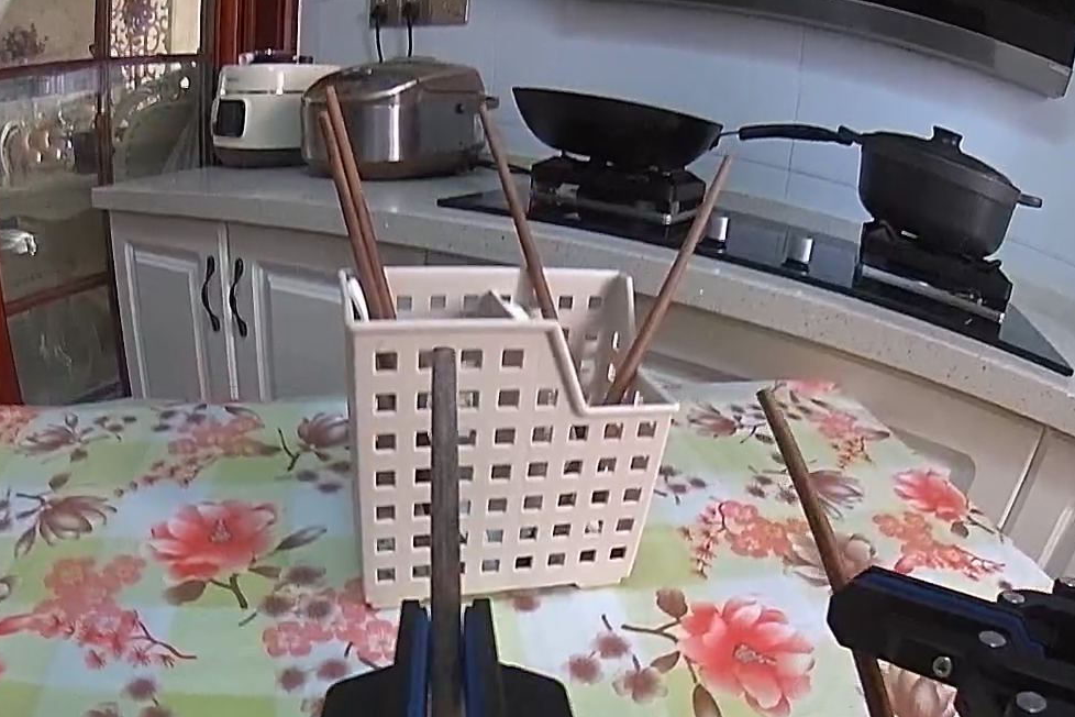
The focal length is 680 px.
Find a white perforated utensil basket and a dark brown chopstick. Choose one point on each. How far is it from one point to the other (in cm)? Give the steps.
White perforated utensil basket: pixel (556, 470), depth ≈ 30.2 cm
Dark brown chopstick: pixel (513, 201), depth ≈ 32.4 cm
Gap in the image plane ≈ 13.5 cm
Depth gap = 32.4 − 30.2 = 2.2 cm
Total distance = √(gap in the image plane² + depth gap²) = √(13.5² + 2.2²) = 13.7 cm
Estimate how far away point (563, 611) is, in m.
0.333
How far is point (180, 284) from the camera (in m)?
1.105
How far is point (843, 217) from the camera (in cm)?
98.3
